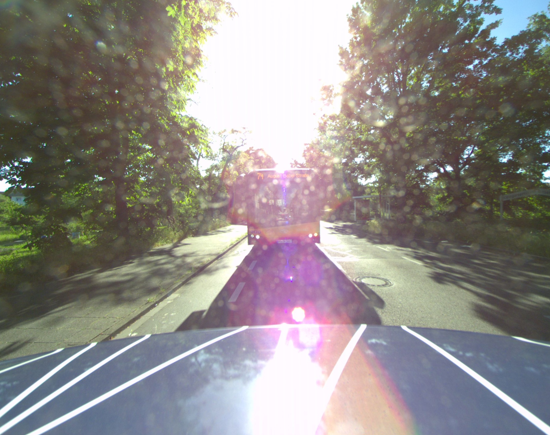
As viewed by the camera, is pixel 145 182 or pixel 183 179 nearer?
pixel 183 179

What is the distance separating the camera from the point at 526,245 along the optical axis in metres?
6.66

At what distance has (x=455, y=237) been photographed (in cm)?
974

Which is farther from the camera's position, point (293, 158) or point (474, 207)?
point (293, 158)

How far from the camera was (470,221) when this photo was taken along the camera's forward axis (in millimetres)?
16514

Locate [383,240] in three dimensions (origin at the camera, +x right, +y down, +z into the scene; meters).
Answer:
(5.39, 1.13, 11.08)

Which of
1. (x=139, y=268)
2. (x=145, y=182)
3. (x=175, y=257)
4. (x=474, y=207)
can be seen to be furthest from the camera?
(x=474, y=207)

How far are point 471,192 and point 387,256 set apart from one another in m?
19.7

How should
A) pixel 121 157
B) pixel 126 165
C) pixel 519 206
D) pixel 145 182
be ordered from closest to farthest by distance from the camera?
pixel 121 157 < pixel 126 165 < pixel 145 182 < pixel 519 206

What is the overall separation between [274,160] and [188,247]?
41.1 metres

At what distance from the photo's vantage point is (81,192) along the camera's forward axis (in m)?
10.2

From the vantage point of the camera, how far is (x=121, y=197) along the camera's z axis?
957 centimetres

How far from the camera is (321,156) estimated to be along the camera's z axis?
26.1 meters

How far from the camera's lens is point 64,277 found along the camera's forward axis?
558cm

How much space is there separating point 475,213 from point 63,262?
26020mm

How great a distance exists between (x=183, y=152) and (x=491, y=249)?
11358mm

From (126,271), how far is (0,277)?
2149 mm

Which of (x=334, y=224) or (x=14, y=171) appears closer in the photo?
(x=14, y=171)

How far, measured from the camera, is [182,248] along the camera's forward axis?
30.9 ft

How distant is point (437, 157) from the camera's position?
1862 centimetres

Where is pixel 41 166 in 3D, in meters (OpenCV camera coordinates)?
(-7.71, -1.71, 7.97)

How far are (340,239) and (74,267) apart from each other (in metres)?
9.89

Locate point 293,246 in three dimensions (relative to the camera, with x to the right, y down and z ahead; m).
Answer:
(0.84, 1.24, 9.92)
